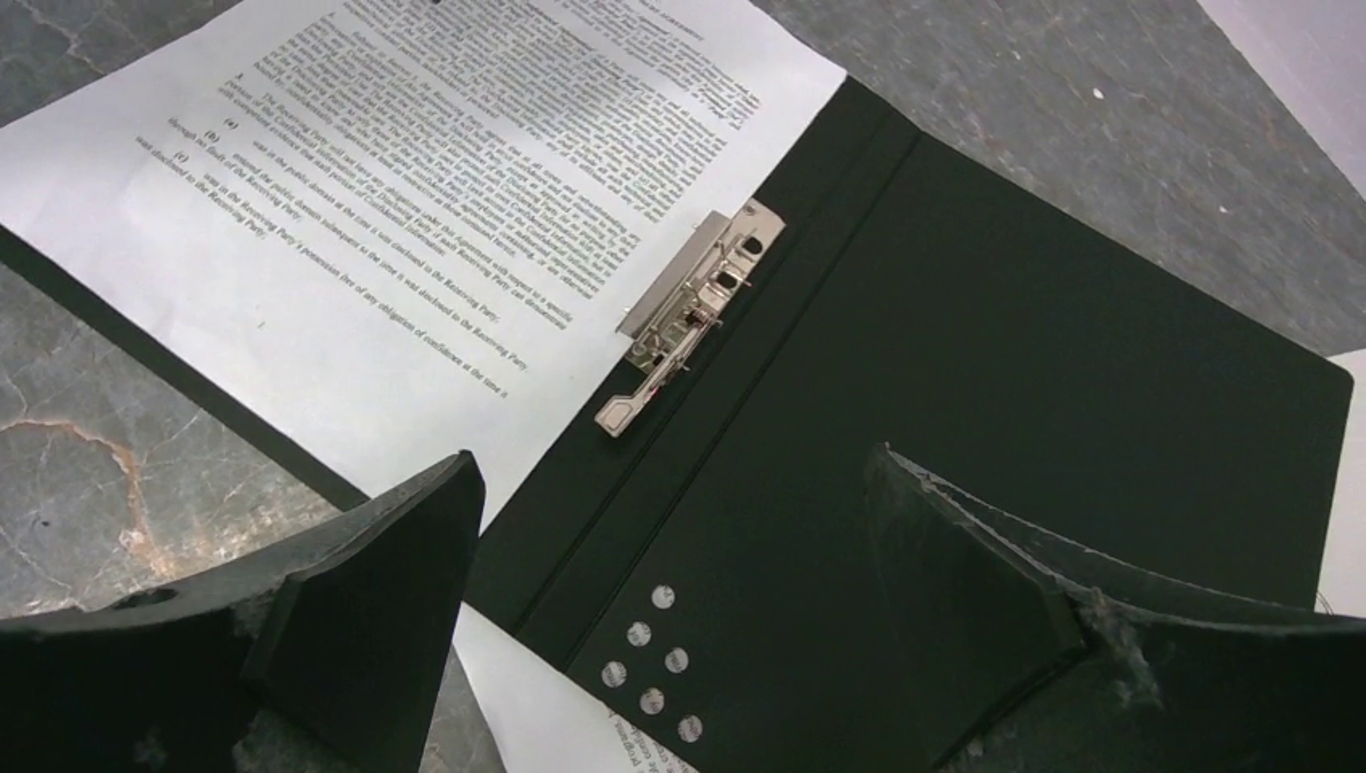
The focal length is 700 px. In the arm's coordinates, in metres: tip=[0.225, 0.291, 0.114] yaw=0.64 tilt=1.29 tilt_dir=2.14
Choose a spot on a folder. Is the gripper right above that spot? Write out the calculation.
Folder: at (941, 329)
Spot straight below the gripper: (596, 547)
Offset right in the picture ≈ 0.149 m
Offset up in the picture ≈ 0.103 m
Picture right, in the arm's axes = (cos(yaw), sin(yaw)) = (cos(0.64), sin(0.64)) = (0.802, 0.597)
Picture up, in the arm's axes = (-sin(yaw), cos(yaw)) = (-0.597, 0.802)
Move = offset right × picture right + offset up × picture up = 0.149 × (0.802, 0.597) + 0.103 × (-0.597, 0.802) = (0.058, 0.172) m
New position = tip + move = (0.225, 0.291) + (0.058, 0.172) = (0.283, 0.463) m
Length of the move = √(0.058² + 0.172²) = 0.182 m
Lined up (within 0.02 m)? 0.182 ≥ 0.02, so no
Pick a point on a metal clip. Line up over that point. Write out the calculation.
Metal clip: at (680, 306)
Spot straight below the gripper: (596, 547)
Offset right in the picture ≈ 0.026 m
Offset up in the picture ≈ 0.094 m
Picture right, in the arm's axes = (cos(yaw), sin(yaw)) = (cos(0.64), sin(0.64)) = (0.802, 0.597)
Picture up, in the arm's axes = (-sin(yaw), cos(yaw)) = (-0.597, 0.802)
Move = offset right × picture right + offset up × picture up = 0.026 × (0.802, 0.597) + 0.094 × (-0.597, 0.802) = (-0.035, 0.091) m
New position = tip + move = (0.225, 0.291) + (-0.035, 0.091) = (0.190, 0.382) m
Length of the move = √((-0.035)² + 0.091²) = 0.097 m
Already lined up (within 0.02 m)? 0.097 ≥ 0.02, so no
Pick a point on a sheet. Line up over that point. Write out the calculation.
Sheet: at (377, 192)
Spot straight below the gripper: (596, 547)
Offset right in the picture ≈ -0.092 m
Offset up in the picture ≈ 0.131 m
Picture right, in the arm's axes = (cos(yaw), sin(yaw)) = (cos(0.64), sin(0.64)) = (0.802, 0.597)
Picture up, in the arm's axes = (-sin(yaw), cos(yaw)) = (-0.597, 0.802)
Move = offset right × picture right + offset up × picture up = -0.092 × (0.802, 0.597) + 0.131 × (-0.597, 0.802) = (-0.152, 0.050) m
New position = tip + move = (0.225, 0.291) + (-0.152, 0.050) = (0.073, 0.341) m
Length of the move = √((-0.152)² + 0.050²) = 0.160 m
Already lined up (within 0.02 m)? 0.160 ≥ 0.02, so no
